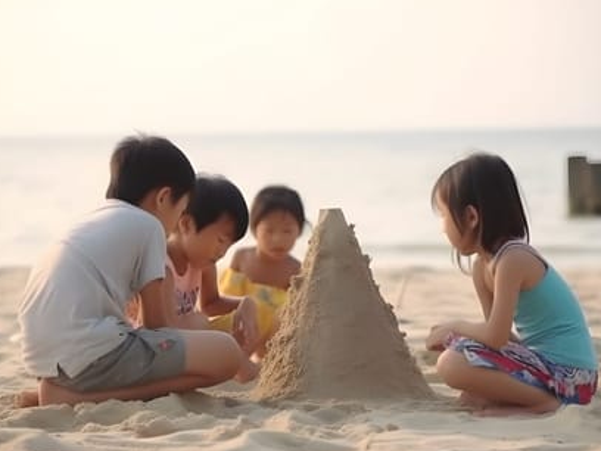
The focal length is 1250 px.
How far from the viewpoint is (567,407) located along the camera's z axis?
3908 mm

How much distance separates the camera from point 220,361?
429 centimetres

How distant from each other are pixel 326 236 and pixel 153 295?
2.11 feet

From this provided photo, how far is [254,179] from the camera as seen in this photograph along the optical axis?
39347mm

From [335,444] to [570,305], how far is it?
1144 millimetres

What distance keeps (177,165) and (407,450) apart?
4.41 feet

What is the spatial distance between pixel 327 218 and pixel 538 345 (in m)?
0.85

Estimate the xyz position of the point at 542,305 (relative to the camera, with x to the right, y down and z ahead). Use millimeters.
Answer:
(809, 268, 4165)

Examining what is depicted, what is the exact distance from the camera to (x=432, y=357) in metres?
5.46

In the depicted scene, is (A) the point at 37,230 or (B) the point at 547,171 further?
(B) the point at 547,171

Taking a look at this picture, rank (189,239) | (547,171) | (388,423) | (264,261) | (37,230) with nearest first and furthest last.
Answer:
(388,423)
(189,239)
(264,261)
(37,230)
(547,171)

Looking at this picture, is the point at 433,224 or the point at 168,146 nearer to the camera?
the point at 168,146

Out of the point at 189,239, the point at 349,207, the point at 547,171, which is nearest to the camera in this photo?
the point at 189,239

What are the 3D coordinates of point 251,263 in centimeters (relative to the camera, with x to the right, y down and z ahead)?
(-23, 18, 594)

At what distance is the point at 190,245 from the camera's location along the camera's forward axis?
4901mm

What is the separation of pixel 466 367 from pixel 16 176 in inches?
1423

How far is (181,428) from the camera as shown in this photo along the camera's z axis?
3.74 meters

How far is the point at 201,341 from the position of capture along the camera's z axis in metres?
4.25

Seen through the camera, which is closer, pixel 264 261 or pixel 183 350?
pixel 183 350

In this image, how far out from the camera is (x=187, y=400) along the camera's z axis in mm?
4232

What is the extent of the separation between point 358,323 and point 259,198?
1.49m

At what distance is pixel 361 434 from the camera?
362 cm

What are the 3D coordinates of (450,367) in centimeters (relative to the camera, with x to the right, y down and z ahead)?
(50, 47, 414)
